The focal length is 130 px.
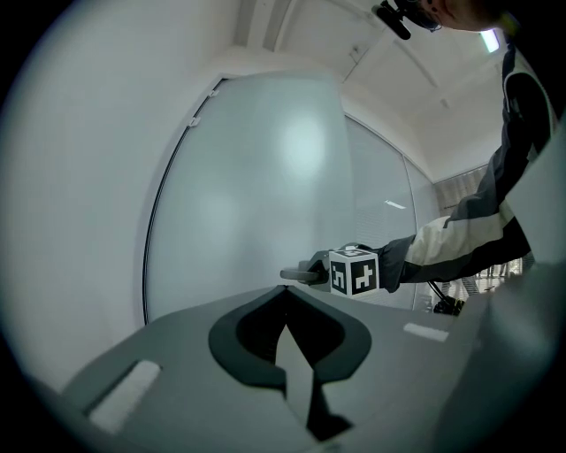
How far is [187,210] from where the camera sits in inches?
20.98

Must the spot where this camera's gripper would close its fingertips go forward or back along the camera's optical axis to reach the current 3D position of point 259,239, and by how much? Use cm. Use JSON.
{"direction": "forward", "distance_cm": 50.0}

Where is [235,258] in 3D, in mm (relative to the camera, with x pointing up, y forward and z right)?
(-154, 569, -214)

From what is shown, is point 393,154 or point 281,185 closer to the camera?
point 281,185

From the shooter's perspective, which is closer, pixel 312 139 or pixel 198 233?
pixel 198 233

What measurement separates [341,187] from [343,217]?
193 mm

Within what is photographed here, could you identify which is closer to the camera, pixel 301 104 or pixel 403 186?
pixel 301 104

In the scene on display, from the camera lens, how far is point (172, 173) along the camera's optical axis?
1.715 ft

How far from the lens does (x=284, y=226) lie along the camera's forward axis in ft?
2.136

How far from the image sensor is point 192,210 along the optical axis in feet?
1.774

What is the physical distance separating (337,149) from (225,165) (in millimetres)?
739

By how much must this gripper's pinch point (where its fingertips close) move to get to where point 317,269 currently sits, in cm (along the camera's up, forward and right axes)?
(-6.3, 21.9, 8.1)

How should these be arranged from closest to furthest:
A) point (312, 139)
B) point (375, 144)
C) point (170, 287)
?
point (170, 287) → point (312, 139) → point (375, 144)

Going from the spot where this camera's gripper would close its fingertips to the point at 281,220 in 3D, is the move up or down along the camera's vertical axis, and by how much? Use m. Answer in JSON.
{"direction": "up", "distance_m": 0.072}

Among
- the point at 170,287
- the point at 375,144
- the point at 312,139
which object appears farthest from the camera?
the point at 375,144

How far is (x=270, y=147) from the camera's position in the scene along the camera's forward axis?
2.277 ft

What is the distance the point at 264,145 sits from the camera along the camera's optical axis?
0.688 metres

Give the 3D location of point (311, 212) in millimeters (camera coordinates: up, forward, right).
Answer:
(63, 702, 152)

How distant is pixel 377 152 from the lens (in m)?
0.985

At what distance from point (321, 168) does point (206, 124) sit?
29.04 inches

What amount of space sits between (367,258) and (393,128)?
2098 millimetres

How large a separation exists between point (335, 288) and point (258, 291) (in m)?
0.457

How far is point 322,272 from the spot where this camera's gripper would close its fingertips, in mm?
238

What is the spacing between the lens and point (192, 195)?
54.8 cm

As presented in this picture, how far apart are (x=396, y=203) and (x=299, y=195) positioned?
95.4cm

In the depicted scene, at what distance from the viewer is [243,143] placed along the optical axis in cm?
65.5

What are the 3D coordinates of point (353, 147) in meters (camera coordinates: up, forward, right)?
(0.602, 0.884, 0.543)
